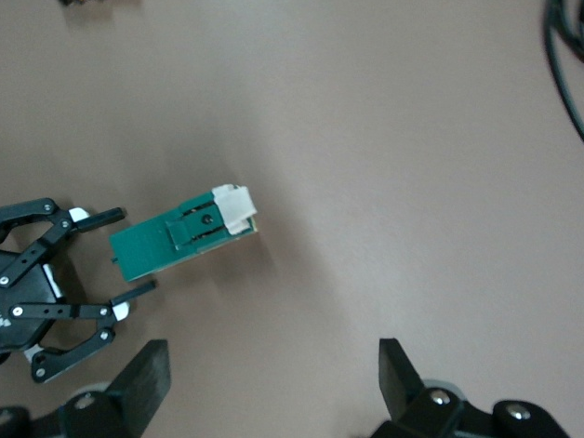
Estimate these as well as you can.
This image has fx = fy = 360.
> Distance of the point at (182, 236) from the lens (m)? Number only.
0.305
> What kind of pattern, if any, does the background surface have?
None, it's plain
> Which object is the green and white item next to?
It is next to the open black gripper on the left.
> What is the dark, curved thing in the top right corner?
A black cable
